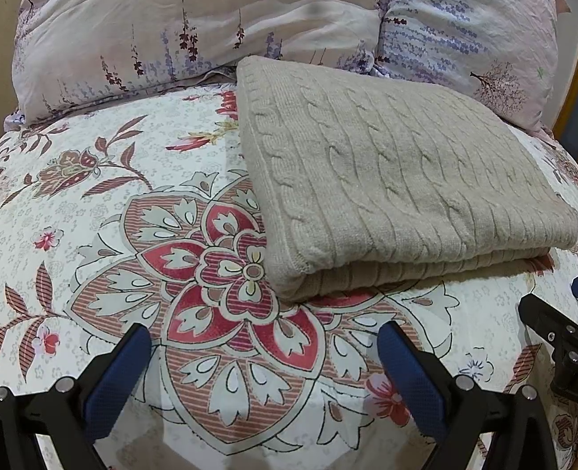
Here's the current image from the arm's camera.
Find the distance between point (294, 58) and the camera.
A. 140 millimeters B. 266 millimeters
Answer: B
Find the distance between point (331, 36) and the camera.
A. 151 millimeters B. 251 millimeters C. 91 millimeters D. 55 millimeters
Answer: B
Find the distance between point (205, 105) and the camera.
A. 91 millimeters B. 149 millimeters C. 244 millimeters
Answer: C
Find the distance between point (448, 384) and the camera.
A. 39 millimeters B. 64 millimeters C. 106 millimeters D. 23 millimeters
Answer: B
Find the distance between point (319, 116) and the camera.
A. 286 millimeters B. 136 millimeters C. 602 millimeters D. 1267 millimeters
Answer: B
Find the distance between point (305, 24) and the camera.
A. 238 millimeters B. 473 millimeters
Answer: A
